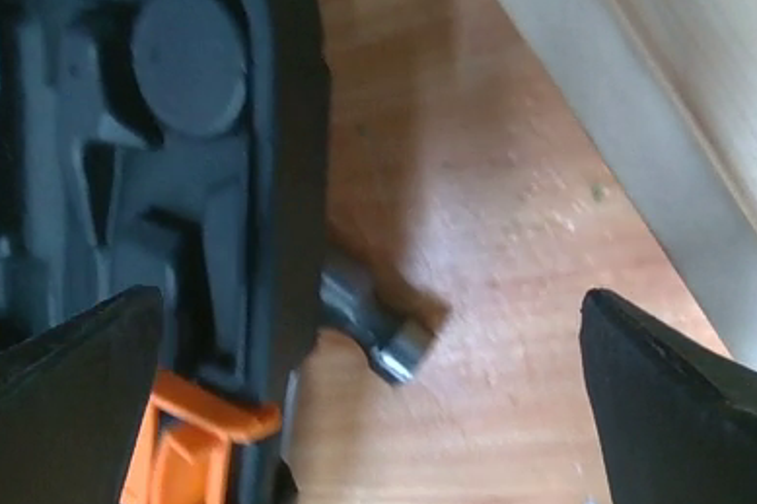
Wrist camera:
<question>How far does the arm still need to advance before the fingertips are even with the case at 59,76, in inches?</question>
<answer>2.9</answer>
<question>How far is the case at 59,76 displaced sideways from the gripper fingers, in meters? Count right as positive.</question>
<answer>-0.084</answer>
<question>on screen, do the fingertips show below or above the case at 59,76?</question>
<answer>below</answer>
